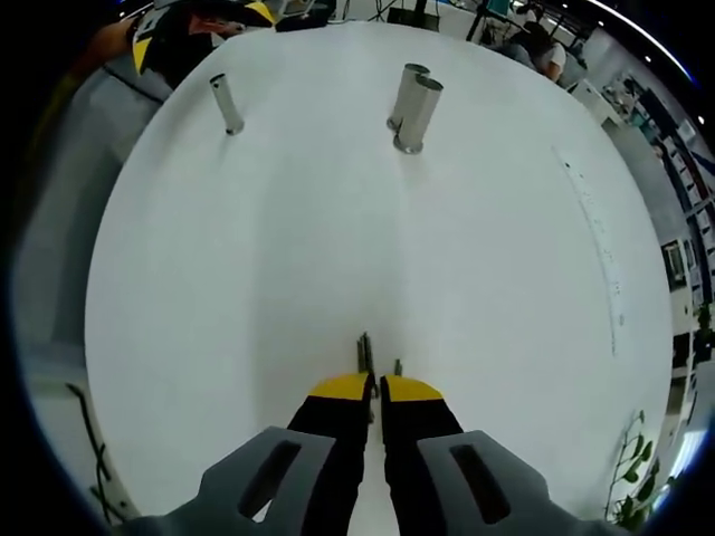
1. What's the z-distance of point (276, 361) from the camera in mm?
120
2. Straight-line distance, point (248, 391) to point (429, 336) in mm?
112
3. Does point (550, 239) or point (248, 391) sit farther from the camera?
point (550, 239)
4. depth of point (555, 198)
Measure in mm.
190
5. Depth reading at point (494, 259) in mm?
155
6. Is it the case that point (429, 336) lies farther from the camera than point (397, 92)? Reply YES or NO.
NO
